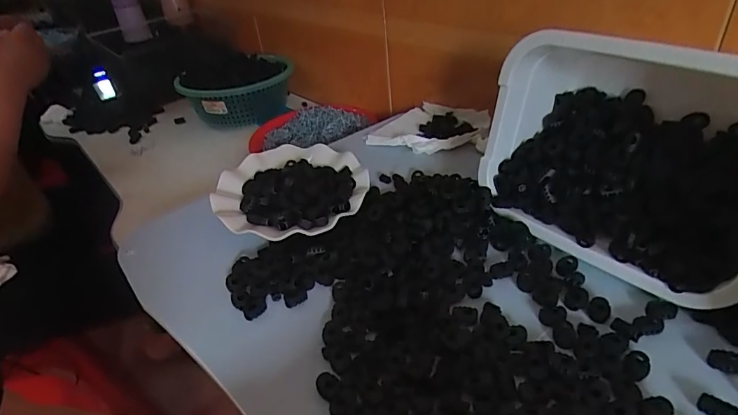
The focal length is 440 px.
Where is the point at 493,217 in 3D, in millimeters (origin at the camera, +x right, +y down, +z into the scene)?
(132, 11, 466)

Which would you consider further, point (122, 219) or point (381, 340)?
point (122, 219)

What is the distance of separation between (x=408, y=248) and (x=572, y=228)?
15.9 centimetres

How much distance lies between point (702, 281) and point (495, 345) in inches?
6.64

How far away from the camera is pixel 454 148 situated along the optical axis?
0.603 metres

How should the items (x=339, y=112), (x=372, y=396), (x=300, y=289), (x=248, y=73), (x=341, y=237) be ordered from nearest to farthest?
(x=372, y=396), (x=300, y=289), (x=341, y=237), (x=339, y=112), (x=248, y=73)

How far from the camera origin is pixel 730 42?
0.379 m

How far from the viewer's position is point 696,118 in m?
0.412

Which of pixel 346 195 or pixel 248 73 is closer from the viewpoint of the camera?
pixel 346 195

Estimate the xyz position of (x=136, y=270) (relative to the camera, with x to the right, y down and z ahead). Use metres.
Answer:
(-0.246, 0.067, 0.468)

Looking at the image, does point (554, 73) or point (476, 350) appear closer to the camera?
point (476, 350)

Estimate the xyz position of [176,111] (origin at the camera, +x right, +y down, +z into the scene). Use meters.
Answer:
(-0.455, -0.226, 1.047)

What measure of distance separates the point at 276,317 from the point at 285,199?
13.5cm

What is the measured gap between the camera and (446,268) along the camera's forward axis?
417mm

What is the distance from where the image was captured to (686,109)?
16.45 inches

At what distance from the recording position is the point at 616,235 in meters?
0.411

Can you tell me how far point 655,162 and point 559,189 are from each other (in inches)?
3.31

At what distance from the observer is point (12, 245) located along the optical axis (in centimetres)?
82.0

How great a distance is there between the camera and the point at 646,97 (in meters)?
0.438

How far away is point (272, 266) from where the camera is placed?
0.443 meters

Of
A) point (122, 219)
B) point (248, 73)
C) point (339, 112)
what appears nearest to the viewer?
point (122, 219)

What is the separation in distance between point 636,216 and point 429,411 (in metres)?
0.259
